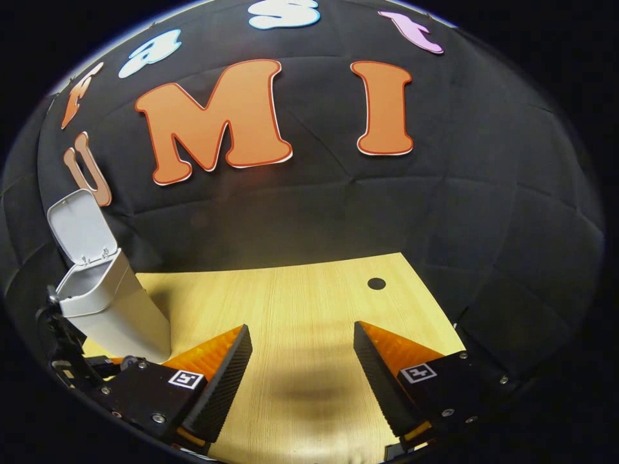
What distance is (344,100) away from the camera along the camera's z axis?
369 millimetres

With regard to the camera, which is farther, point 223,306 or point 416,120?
point 223,306

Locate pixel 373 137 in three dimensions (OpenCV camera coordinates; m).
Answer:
(0.154, -0.254, 0.428)

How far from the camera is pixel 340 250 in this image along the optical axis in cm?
63.2

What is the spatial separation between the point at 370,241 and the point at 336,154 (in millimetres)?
317

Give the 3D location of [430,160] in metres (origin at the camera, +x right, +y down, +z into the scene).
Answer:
(0.337, -0.225, 0.469)

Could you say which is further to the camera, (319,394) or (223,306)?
(223,306)

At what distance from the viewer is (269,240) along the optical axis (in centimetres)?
57.9

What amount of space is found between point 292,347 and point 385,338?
0.36 meters

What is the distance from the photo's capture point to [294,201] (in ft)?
1.68

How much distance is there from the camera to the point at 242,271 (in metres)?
0.65

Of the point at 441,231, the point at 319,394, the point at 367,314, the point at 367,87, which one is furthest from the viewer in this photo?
the point at 441,231

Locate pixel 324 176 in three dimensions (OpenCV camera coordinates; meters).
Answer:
(0.038, -0.152, 0.480)

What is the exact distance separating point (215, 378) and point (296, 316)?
0.43 m

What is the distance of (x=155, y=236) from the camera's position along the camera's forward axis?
517mm

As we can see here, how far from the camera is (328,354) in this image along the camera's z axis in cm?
36.6

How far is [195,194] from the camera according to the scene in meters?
0.46

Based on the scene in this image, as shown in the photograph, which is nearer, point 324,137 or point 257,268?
point 324,137

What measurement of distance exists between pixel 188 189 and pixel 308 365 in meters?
0.54

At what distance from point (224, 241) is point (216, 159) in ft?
0.88

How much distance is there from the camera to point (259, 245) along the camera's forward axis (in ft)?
1.92

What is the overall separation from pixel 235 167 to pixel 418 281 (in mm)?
610

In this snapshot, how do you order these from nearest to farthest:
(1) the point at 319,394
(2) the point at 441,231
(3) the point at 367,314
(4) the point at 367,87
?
(1) the point at 319,394 < (4) the point at 367,87 < (3) the point at 367,314 < (2) the point at 441,231
